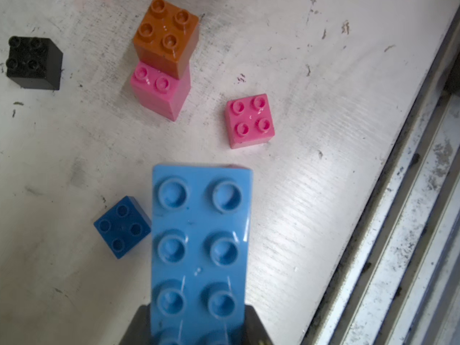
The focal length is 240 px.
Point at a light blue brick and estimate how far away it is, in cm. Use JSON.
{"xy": [201, 197], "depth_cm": 8.1}
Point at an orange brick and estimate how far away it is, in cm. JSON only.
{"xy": [165, 41], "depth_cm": 14.4}
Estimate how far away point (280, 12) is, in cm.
20.7
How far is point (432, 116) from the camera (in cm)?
19.9
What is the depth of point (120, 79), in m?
0.204
